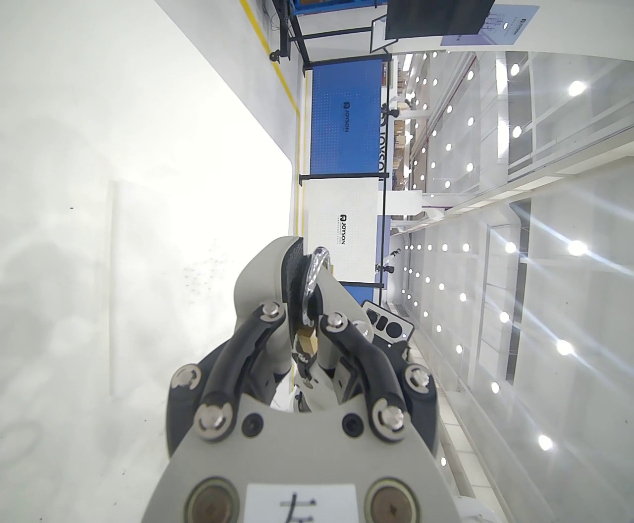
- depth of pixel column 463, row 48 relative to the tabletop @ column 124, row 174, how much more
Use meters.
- 2.22 m
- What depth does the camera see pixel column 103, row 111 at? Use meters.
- 0.18 m
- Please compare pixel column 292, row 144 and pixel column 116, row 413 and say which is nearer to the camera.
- pixel column 116, row 413
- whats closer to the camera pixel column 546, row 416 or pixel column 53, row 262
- pixel column 53, row 262
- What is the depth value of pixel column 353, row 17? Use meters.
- 2.38 m
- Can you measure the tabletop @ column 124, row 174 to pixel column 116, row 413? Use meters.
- 0.23 m
